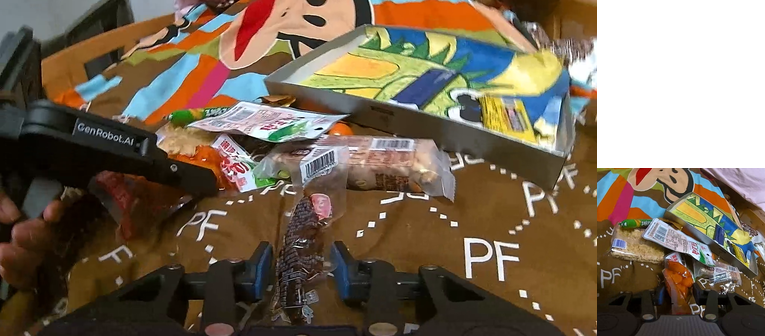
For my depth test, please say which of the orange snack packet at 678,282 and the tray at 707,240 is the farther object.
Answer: tray
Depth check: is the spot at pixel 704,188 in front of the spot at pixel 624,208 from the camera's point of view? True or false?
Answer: false
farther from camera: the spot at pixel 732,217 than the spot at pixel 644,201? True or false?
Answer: true
